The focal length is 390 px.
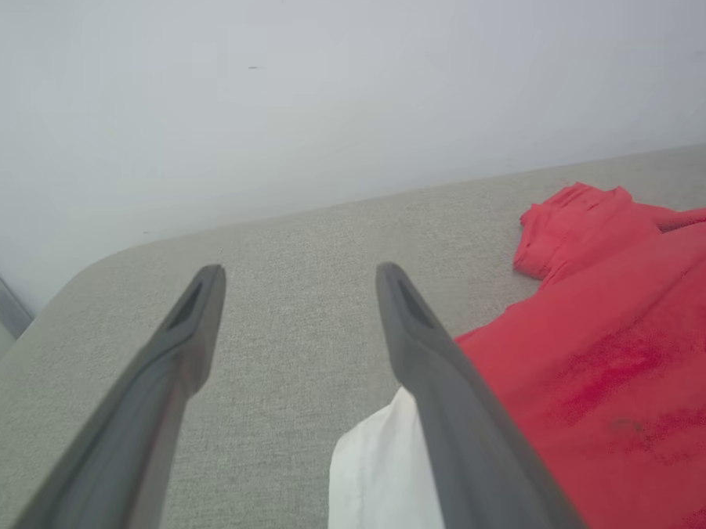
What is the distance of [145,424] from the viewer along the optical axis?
2.42 inches

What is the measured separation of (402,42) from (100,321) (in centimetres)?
51.6

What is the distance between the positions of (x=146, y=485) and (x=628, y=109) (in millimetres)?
771

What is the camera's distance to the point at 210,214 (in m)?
0.65

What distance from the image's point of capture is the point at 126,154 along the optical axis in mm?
577

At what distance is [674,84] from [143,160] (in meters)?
0.83

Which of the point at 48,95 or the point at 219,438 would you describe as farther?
the point at 48,95

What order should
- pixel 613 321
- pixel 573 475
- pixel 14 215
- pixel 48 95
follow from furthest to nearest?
pixel 14 215
pixel 48 95
pixel 613 321
pixel 573 475

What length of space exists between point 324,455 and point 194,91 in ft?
1.73

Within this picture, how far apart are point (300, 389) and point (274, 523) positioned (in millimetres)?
79

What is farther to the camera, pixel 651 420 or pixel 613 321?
pixel 613 321

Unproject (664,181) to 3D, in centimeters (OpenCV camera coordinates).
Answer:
(31.8, -8.6, 40.9)

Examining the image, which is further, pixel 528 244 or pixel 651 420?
pixel 528 244

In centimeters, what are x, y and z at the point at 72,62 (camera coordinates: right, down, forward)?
(-40.2, -29.2, 49.2)

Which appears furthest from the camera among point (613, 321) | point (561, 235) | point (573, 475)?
point (561, 235)

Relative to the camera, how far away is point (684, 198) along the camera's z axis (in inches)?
14.73

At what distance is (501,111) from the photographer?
0.60 m

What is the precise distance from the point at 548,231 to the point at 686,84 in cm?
50.3

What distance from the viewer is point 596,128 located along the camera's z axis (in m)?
0.63

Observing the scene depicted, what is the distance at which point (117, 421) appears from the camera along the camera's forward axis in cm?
5.9

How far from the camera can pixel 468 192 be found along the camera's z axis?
0.46 m

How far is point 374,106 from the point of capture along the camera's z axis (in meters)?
0.57

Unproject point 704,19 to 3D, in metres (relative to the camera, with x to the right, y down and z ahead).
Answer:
(0.500, -0.348, 0.546)
